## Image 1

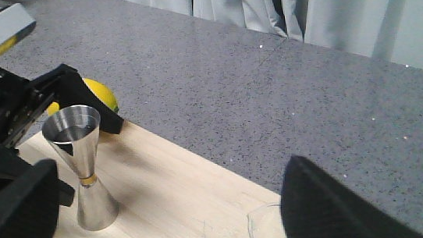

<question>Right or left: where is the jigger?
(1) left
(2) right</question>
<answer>(1) left</answer>
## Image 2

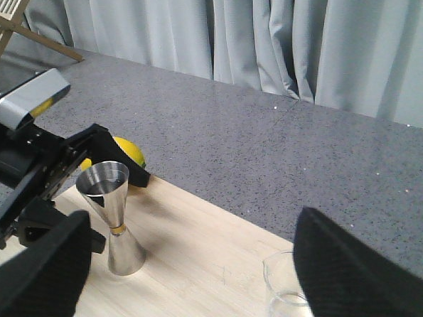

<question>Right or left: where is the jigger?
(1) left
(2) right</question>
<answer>(1) left</answer>
